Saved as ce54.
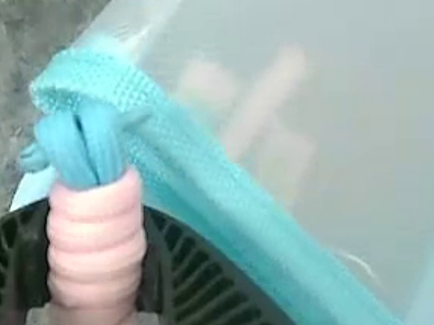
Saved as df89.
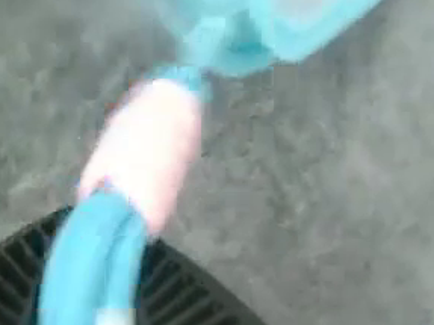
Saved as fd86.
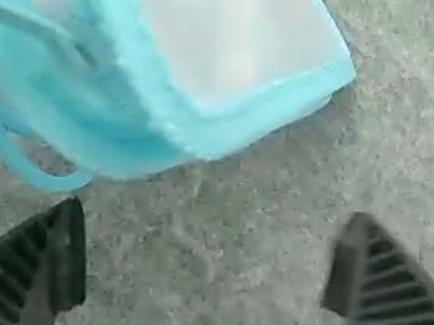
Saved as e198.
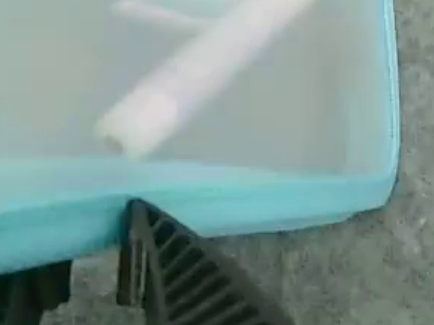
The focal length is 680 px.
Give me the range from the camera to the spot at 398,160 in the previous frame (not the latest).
about 11.2 inches
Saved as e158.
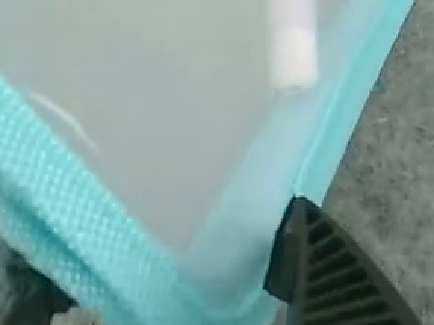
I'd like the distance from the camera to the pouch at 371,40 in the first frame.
about 9.3 inches
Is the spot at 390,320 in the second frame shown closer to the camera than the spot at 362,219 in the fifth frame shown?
no
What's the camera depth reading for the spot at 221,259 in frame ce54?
about 4.7 inches
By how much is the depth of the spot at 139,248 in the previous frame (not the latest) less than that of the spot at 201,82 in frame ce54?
4.1 inches
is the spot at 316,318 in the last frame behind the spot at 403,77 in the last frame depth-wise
no
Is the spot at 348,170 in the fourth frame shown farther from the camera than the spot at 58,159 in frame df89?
no
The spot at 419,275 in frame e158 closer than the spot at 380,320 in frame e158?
no
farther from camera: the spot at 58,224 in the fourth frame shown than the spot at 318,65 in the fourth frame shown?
no
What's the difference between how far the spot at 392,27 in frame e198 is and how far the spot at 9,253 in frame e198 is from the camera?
about 4.9 inches
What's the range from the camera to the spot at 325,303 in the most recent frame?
about 4.2 inches
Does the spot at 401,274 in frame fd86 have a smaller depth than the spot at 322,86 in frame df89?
yes
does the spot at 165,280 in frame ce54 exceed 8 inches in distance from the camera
no
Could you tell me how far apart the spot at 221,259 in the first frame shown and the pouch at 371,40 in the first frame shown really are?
about 5.6 inches
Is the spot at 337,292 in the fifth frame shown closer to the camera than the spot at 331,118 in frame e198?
yes
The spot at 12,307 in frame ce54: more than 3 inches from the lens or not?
yes
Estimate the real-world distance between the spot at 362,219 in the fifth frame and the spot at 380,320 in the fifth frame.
about 5.1 inches
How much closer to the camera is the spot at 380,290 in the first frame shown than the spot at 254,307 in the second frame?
2.6 inches
